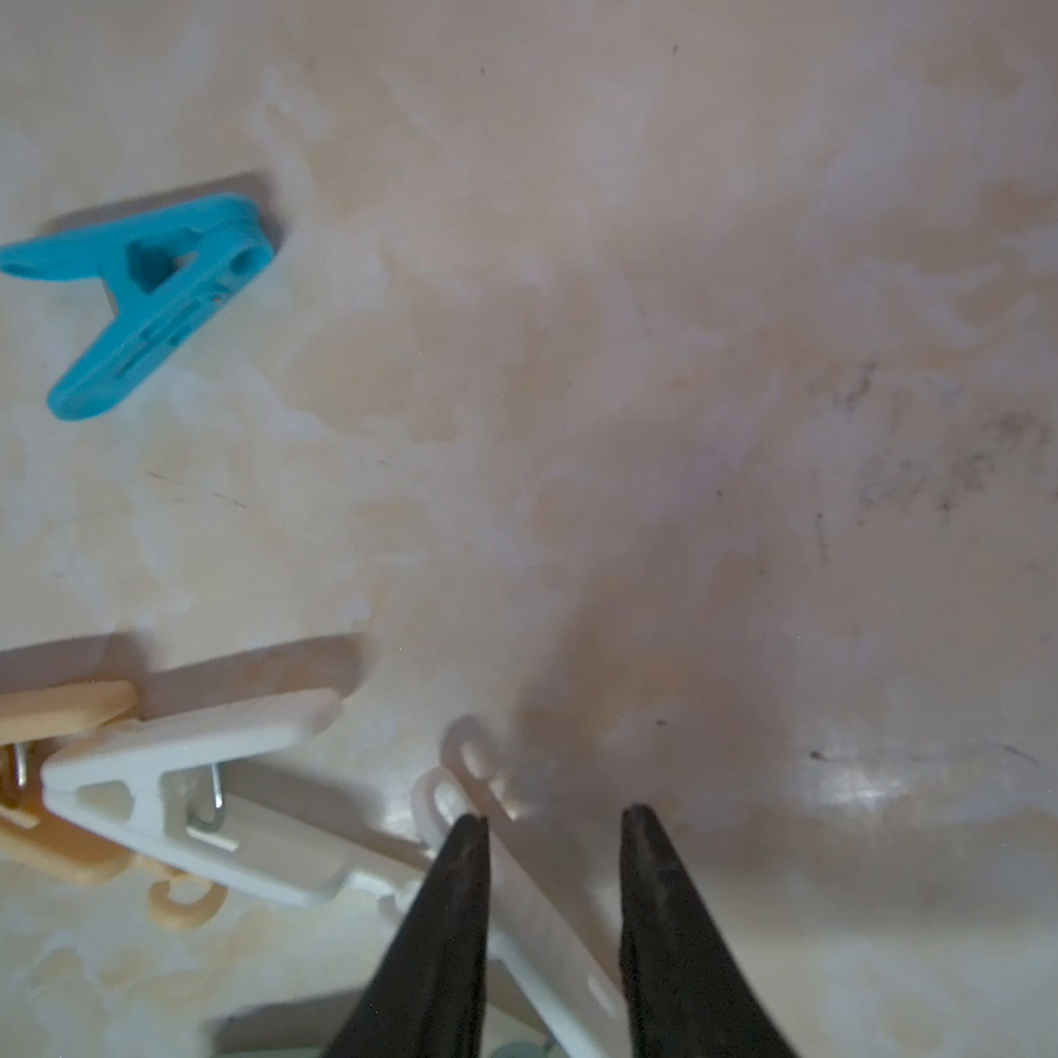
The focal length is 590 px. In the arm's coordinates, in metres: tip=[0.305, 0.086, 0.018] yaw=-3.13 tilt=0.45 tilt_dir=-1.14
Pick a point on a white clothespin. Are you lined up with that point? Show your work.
White clothespin: pixel (541, 924)
Spot straight below the gripper: (576, 813)
Gap right in the image: about -0.005 m
Gap up in the image: about -0.015 m
Image right, in the arm's axes = (cos(yaw), sin(yaw)) = (cos(-3.13), sin(-3.13)) = (-1.000, -0.012)
Image up, in the arm's axes = (-sin(yaw), cos(yaw)) = (0.012, -1.000)
Move = gap right * image right + gap up * image up = -0.005 * (-1.000, -0.012) + (-0.015) * (0.012, -1.000) = (0.005, 0.015) m
Goal = tip + move = (0.305, 0.086) + (0.005, 0.015) = (0.310, 0.101) m
Distance to move = sqrt(0.005^2 + 0.015^2) = 0.016 m
Lined up (within 0.02 m)? 0.016 < 0.02, so yes
